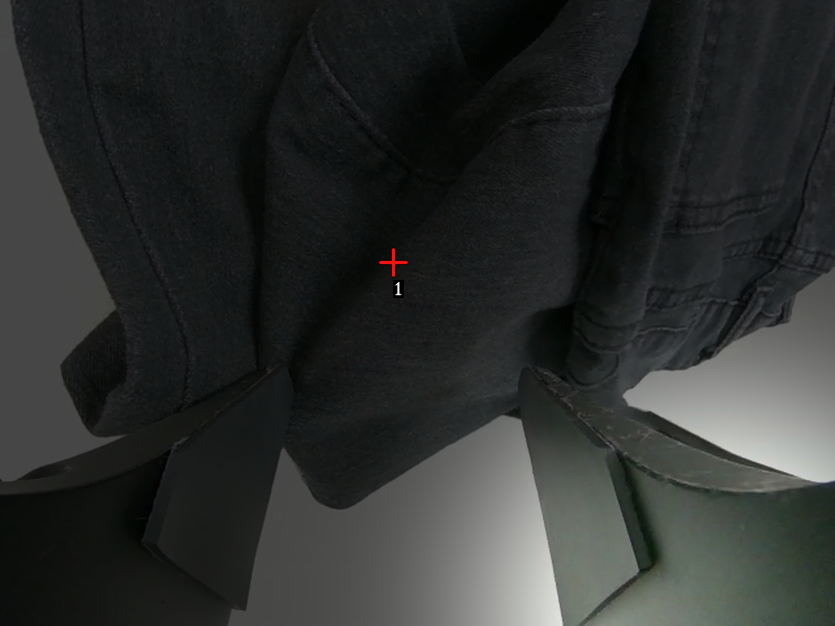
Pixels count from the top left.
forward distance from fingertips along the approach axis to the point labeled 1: 13 mm.
